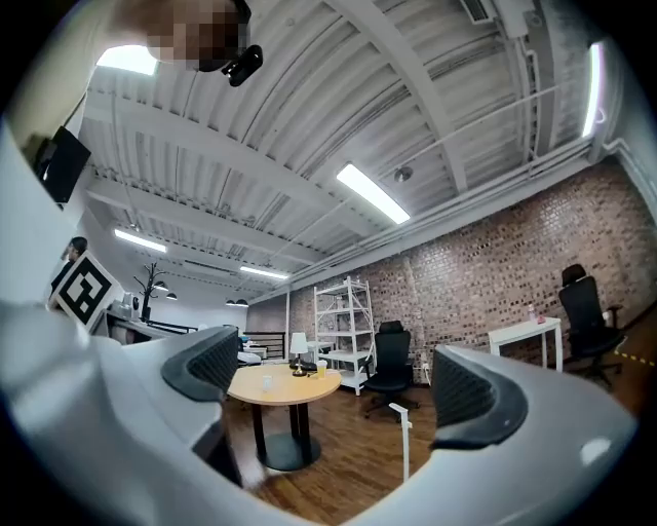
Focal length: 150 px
Nearer to camera: the surface at (392,192), or the surface at (216,173)?
=> The closer one is the surface at (216,173).
Are the camera and the surface at (301,228) separated by more than 1.5 metres? Return a boolean.
=> true
Is the surface at (362,122) further back in the scene than the surface at (310,359)? Return a boolean.
=> false
The surface at (254,207) vs the surface at (385,133), which is nearer the lens?
=> The nearer one is the surface at (385,133).
Roughly how far is the surface at (392,192) from the surface at (254,207) in the actual scene? Measure in m.
=> 2.16 metres or so.
I'm wondering how far the surface at (216,173) is from the surface at (310,359). Measure in m.
=> approx 4.32 metres
